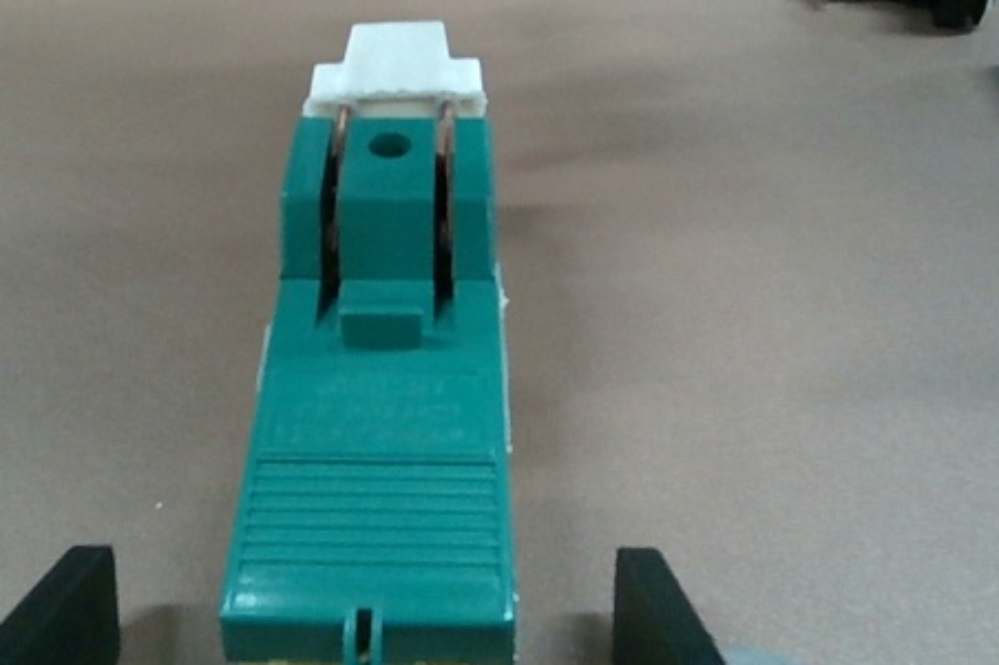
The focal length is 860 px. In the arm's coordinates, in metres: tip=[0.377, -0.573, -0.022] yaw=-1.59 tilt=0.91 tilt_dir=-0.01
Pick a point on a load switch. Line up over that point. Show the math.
Load switch: pixel (379, 467)
Where the gripper would land: (368, 600)
Error right in the image ~ 0.004 m
Error up in the image ~ 0.003 m
Image right, in the arm's axes = (cos(yaw), sin(yaw)) = (cos(-1.59), sin(-1.59)) = (-0.019, -1.000)
Image up, in the arm's axes = (-sin(yaw), cos(yaw)) = (1.000, -0.019)
Move = error right * image right + error up * image up = 0.004 * (-0.019, -1.000) + 0.003 * (1.000, -0.019) = (0.003, -0.004) m
New position = tip + move = (0.377, -0.573) + (0.003, -0.004) = (0.380, -0.577) m
Distance to move = sqrt(0.003**2 + (-0.004)**2) = 0.005 m
Lined up to begin with (within 0.02 m)? 0.005 < 0.02, so yes
